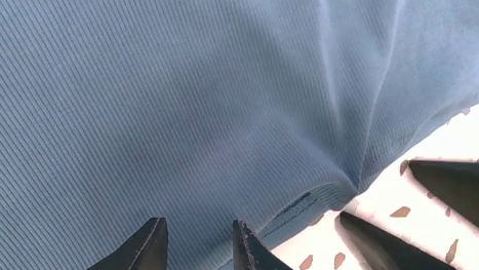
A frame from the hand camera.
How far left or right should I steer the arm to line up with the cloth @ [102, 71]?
left by 32 mm
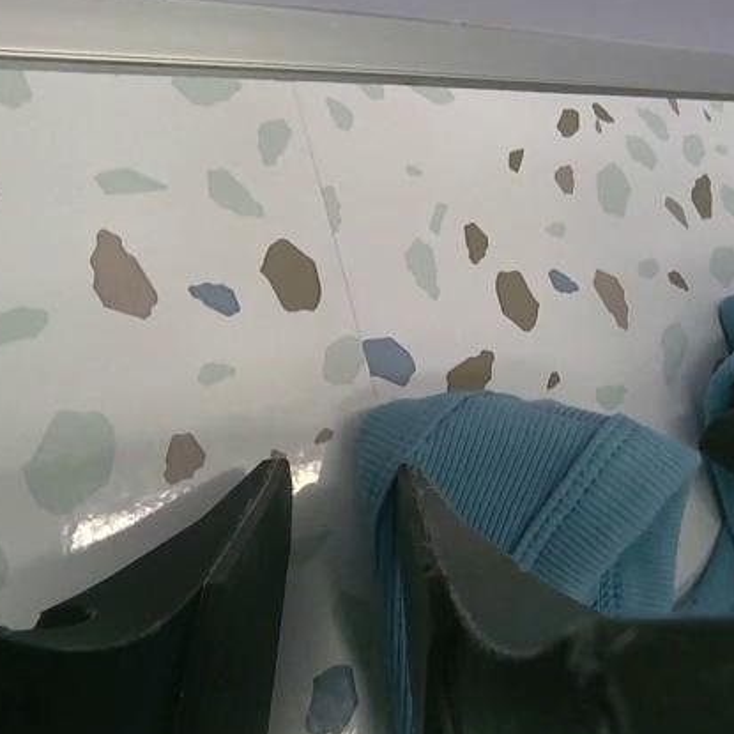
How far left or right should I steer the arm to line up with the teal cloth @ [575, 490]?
right by 54 mm
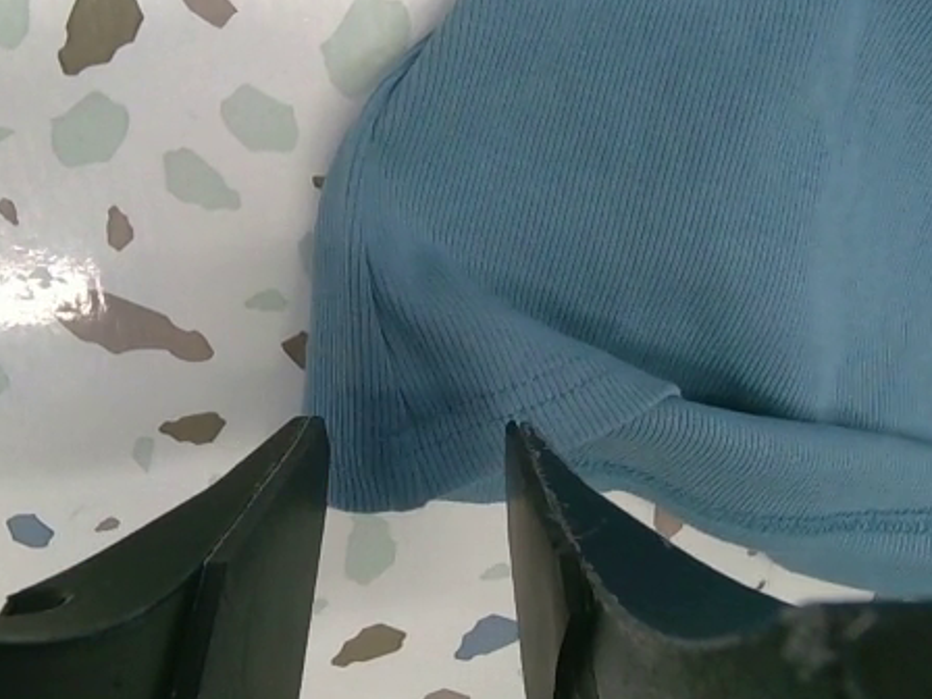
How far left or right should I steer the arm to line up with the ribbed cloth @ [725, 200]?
right by 68 mm
